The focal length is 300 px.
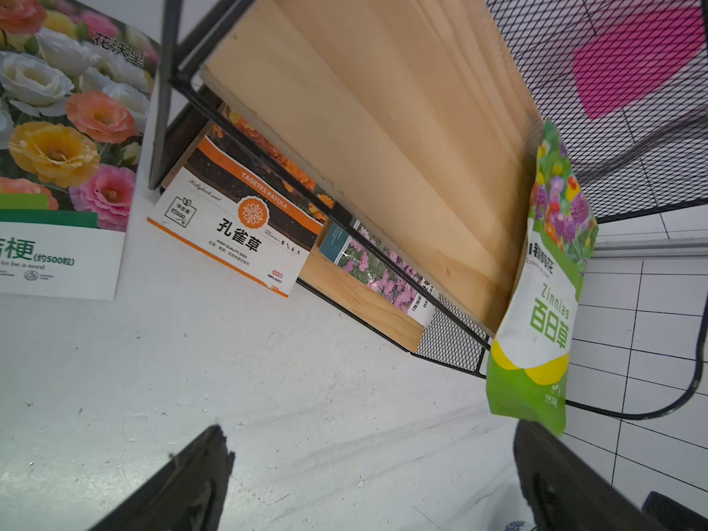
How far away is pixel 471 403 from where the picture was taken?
0.45 meters

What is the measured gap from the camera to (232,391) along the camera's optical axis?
0.819ft

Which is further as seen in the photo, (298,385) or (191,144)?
(298,385)

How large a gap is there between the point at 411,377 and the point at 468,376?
0.411 ft

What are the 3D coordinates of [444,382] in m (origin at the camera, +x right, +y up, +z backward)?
(0.126, -0.152, -0.412)

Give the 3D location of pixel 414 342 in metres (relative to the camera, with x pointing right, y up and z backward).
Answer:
(0.072, -0.085, -0.348)

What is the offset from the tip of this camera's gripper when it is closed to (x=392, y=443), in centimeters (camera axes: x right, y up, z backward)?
(4.5, -14.9, -26.1)

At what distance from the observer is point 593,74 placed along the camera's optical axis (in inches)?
13.25

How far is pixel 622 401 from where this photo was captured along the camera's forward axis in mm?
570

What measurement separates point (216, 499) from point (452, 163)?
0.15 m

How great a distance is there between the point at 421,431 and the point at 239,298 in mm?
288

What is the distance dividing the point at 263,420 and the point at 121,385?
11.2 centimetres

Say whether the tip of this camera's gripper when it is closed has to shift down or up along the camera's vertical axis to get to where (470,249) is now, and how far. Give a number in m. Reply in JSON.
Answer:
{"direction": "up", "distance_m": 0.058}

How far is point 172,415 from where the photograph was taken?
225 mm

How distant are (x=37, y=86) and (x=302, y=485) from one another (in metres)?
0.35

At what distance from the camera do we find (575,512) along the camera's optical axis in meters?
0.06

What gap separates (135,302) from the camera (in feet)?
0.69

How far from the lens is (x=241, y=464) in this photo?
0.26 meters

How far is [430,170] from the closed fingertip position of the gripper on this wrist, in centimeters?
10.6

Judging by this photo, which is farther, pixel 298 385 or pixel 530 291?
pixel 298 385

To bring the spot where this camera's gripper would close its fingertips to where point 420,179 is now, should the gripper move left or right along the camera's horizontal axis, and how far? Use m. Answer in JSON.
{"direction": "right", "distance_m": 0.028}

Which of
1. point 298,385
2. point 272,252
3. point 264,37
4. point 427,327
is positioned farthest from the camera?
point 427,327

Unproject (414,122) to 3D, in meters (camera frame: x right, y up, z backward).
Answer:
(0.027, 0.059, -0.130)

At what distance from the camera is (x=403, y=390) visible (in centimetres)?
36.6

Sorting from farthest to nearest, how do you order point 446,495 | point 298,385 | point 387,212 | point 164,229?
1. point 446,495
2. point 298,385
3. point 164,229
4. point 387,212

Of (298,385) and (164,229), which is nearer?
(164,229)

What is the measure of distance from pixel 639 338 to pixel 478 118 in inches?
27.34
